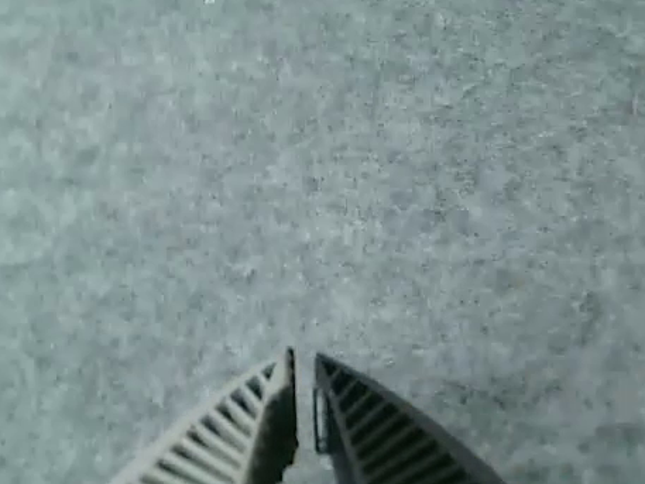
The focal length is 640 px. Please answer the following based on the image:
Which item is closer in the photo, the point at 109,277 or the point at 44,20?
the point at 109,277

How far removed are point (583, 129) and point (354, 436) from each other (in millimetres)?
199

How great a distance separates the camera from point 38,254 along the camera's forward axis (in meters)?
0.23

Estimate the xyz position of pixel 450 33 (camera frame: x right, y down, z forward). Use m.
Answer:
(0.058, -0.094, 0.292)

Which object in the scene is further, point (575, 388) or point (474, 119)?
point (474, 119)

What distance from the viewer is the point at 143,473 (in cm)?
9.3

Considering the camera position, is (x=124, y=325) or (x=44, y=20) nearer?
(x=124, y=325)

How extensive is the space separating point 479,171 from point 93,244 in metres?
0.14

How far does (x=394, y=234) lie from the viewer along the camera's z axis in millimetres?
229

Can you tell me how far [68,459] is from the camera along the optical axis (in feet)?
0.62

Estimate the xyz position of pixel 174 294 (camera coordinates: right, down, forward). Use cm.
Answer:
(-5.0, 1.8, 22.0)

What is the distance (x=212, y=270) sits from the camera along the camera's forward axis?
0.736 feet

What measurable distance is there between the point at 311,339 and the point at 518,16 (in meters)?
0.19

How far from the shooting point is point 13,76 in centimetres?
28.6

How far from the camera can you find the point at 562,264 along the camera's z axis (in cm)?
21.8

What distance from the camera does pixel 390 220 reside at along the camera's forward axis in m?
0.23

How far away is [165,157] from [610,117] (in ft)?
0.59

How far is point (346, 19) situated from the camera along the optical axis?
299 mm

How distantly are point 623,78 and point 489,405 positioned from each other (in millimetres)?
165

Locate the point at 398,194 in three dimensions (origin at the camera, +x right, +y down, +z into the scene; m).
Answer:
(0.029, -0.018, 0.240)

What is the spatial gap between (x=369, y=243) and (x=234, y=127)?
0.08m
